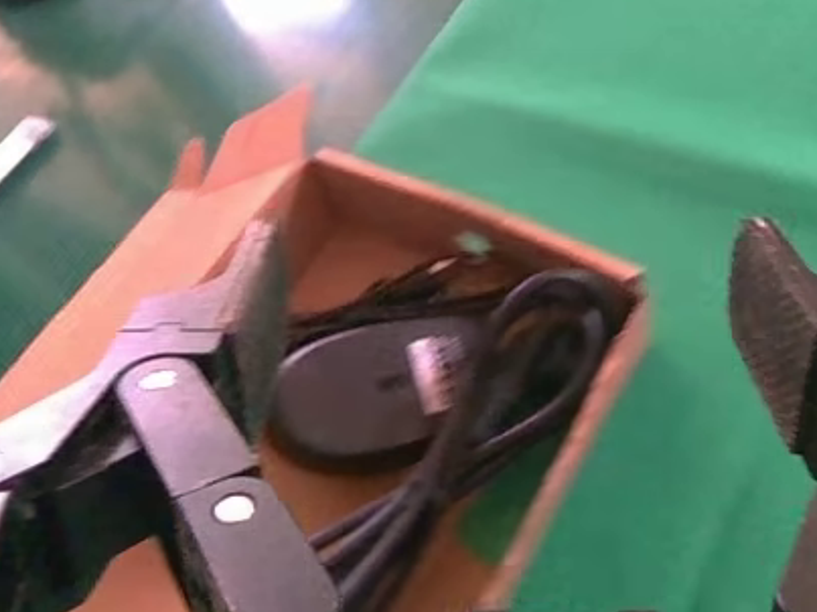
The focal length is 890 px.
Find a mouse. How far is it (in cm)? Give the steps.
Position in the image: (361, 384)
Edges: (370, 324), (385, 465)
Apparent size = sqrt((385 - 370)^2 + (465 - 324)^2) = 142 px
True size: about 6.4 cm
Distance from the camera = focal length * true size / apparent size = 890 * 6.4 / 142 = 40.1 cm
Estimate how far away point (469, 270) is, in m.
0.417
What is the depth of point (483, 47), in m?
0.508
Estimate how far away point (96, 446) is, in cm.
10.8
